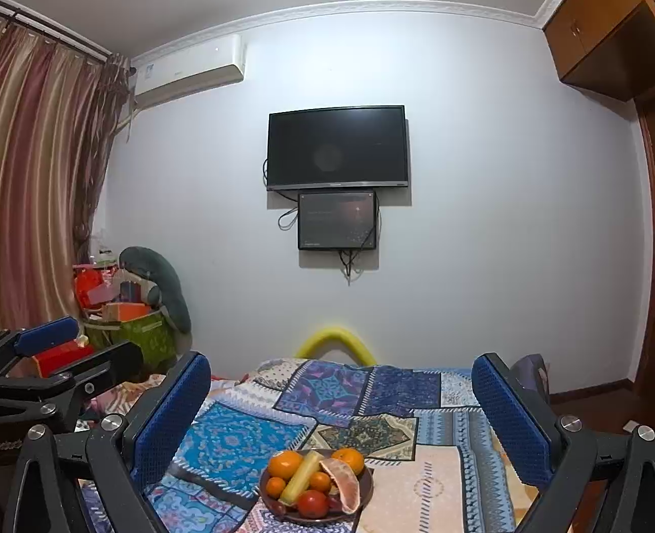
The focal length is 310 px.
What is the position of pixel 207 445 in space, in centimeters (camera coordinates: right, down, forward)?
(-24.5, 35.7, 52.3)

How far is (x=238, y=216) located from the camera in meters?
1.704

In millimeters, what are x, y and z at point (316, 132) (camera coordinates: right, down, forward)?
(-59, -696, 1531)

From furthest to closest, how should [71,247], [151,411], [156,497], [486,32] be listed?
[71,247] → [486,32] → [156,497] → [151,411]

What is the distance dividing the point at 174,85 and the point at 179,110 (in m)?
0.187

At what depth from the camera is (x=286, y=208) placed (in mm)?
1655

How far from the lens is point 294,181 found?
1.566 metres

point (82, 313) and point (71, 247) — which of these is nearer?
point (82, 313)

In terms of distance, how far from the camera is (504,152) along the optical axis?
142.5 cm

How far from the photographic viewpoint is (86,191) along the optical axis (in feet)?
5.348

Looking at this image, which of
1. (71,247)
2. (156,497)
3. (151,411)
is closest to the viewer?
(151,411)

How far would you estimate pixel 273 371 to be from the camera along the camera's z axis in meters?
0.858

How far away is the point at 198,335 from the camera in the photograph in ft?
5.861

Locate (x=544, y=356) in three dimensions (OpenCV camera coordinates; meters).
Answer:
(1.261, 0.522, 1.450)

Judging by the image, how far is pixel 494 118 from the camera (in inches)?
55.84

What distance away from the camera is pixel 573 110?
51.46 inches

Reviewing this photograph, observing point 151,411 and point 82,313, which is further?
point 82,313

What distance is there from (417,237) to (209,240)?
3.798 ft

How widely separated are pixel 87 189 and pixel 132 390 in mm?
1495

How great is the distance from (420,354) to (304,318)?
2.151 ft

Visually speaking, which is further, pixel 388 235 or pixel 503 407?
pixel 388 235

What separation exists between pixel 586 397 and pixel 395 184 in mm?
1866

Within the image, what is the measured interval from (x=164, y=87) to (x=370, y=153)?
1451mm
